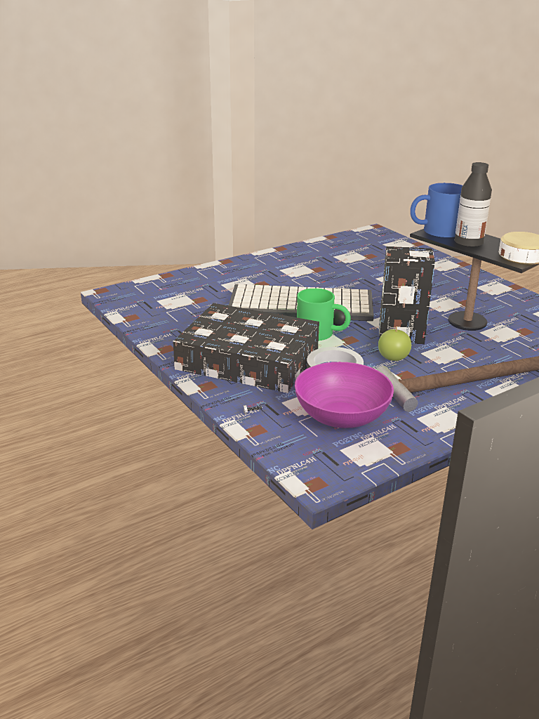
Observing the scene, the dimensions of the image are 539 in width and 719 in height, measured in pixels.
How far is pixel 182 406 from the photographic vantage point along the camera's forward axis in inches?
100.44

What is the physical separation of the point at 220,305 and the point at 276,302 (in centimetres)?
15.5

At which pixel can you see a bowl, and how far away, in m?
[344, 393], 1.265 m

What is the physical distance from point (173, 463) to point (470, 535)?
62.65 inches

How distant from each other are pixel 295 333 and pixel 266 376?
114 millimetres

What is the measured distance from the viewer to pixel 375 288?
1.668 m

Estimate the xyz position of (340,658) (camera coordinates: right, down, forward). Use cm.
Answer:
(15.9, 66.7, 166.8)

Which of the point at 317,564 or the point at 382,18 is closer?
the point at 317,564

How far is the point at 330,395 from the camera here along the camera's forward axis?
1262mm

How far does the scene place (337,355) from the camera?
4.508 feet

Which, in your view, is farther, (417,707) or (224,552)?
(224,552)

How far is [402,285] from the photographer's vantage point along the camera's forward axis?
54.61 inches

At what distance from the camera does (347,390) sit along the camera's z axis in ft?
4.156

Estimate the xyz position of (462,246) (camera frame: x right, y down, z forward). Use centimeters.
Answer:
(37.0, -21.7, 142.9)

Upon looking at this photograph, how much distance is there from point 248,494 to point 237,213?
1001 mm

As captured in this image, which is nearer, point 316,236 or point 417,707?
point 417,707

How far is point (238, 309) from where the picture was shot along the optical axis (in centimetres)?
143.2

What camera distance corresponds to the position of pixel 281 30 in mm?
3180

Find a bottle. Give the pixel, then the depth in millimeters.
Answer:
(474, 207), 1391 millimeters
